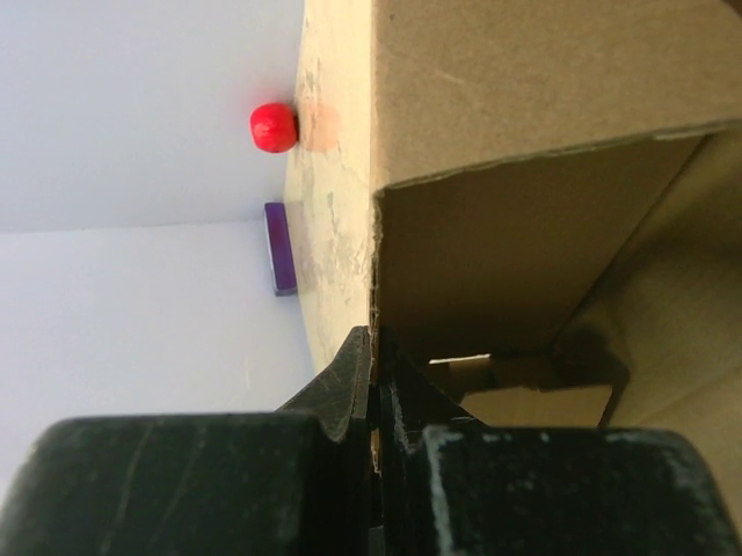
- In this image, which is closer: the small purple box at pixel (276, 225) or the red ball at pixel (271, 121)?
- the red ball
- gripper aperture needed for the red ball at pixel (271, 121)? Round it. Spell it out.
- seven centimetres
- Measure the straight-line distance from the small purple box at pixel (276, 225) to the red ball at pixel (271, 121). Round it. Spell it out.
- twenty-seven centimetres
